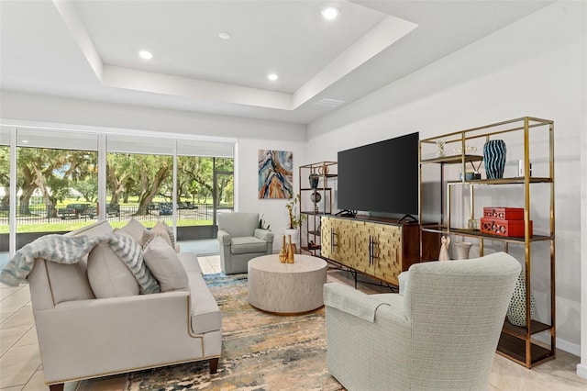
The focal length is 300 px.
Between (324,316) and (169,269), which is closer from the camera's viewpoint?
(169,269)

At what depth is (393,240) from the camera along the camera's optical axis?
321 cm

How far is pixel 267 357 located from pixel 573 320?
2.29 metres

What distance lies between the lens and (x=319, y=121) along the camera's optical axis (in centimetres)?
571

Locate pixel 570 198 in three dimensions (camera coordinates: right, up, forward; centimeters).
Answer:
(206, -2, 221)

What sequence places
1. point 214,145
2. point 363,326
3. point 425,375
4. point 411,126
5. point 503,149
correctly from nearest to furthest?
point 425,375 < point 363,326 < point 503,149 < point 411,126 < point 214,145

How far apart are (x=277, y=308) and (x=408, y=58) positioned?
2.96 meters

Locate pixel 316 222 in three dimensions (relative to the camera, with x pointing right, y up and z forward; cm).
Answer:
(45, -52, 574)

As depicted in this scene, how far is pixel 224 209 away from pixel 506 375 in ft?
16.2

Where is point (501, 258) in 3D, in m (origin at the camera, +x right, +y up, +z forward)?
(0.99, -0.30, 1.42)

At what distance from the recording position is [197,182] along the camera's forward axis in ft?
18.8

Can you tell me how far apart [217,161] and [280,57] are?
2.72 m

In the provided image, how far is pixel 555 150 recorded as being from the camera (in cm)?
229

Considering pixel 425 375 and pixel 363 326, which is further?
pixel 363 326

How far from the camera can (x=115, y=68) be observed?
158 inches

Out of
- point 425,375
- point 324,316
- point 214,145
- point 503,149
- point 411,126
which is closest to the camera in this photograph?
point 425,375

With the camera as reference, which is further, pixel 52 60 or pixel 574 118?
pixel 52 60

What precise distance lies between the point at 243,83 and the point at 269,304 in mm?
3380

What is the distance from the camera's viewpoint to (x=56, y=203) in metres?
4.91

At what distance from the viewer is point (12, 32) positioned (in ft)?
8.90

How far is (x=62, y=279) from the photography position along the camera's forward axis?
1711 mm

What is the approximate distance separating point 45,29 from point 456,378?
4013 millimetres

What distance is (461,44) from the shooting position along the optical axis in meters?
2.93
